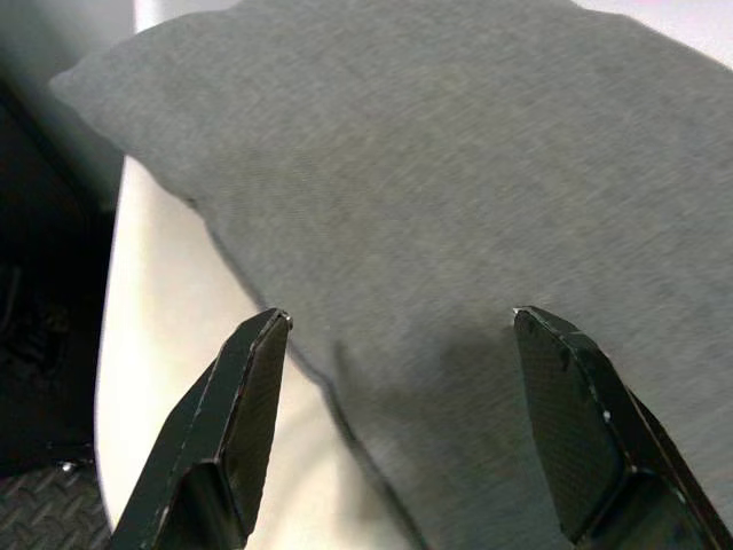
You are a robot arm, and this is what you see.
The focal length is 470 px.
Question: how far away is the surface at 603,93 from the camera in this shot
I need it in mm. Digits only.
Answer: 191

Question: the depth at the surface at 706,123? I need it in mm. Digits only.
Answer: 180

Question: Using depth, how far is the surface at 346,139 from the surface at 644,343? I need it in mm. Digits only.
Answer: 128

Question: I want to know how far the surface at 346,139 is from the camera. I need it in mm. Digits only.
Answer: 188

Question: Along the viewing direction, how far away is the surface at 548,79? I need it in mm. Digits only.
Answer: 193

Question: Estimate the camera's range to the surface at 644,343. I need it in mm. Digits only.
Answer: 138

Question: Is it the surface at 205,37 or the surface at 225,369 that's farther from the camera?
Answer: surface at 205,37

